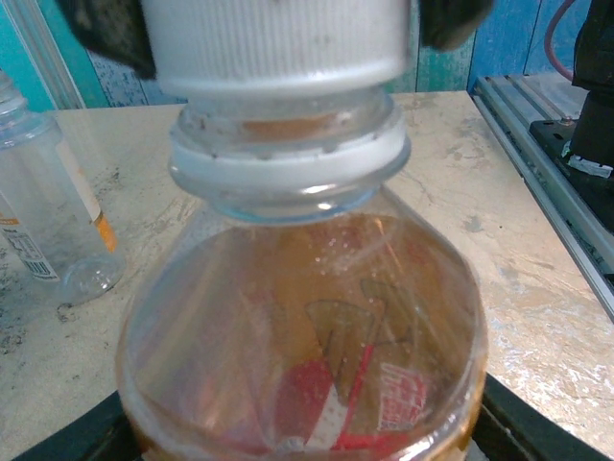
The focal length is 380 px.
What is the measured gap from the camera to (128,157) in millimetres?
465

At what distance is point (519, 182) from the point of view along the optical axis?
0.34 m

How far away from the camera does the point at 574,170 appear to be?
34.0 centimetres

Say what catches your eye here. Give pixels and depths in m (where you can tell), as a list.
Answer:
- red label [303, 396]
- orange label [105, 231]: 0.264 m

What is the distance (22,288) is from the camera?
285 millimetres

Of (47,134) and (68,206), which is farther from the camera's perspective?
(68,206)

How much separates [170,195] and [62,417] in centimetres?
22.5

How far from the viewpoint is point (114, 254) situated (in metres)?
0.28

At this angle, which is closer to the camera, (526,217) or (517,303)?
(517,303)

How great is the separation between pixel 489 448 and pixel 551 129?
0.44m

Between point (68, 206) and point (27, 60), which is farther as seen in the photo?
point (27, 60)

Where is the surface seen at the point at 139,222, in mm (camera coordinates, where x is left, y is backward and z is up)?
(156, -344, 8)

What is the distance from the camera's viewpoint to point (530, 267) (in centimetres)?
25.7

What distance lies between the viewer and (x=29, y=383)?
0.22m

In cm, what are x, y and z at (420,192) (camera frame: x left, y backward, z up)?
(-10.2, -34.2, 3.5)

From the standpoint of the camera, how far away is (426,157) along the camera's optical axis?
0.40 meters

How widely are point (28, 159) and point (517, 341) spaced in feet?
0.97

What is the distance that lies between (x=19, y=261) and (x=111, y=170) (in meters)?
0.16
